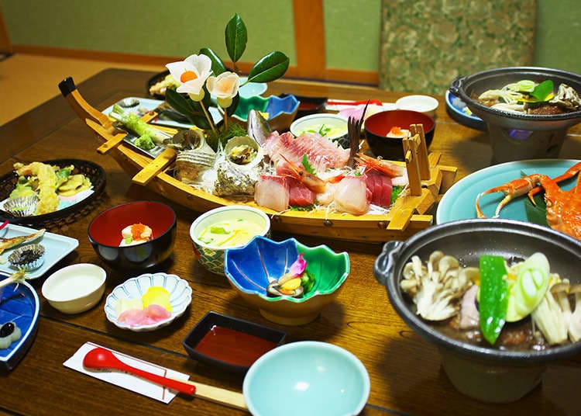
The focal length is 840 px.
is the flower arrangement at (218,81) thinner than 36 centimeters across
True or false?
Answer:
True.
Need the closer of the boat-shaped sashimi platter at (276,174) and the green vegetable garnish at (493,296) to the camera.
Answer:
The green vegetable garnish.
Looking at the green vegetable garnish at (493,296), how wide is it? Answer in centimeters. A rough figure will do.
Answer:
About 3 centimeters.
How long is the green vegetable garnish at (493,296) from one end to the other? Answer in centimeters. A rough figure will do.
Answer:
About 8 centimeters.
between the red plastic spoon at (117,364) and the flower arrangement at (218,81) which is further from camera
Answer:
The flower arrangement.
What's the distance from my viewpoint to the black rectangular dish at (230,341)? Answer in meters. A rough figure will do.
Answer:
About 0.91 meters.
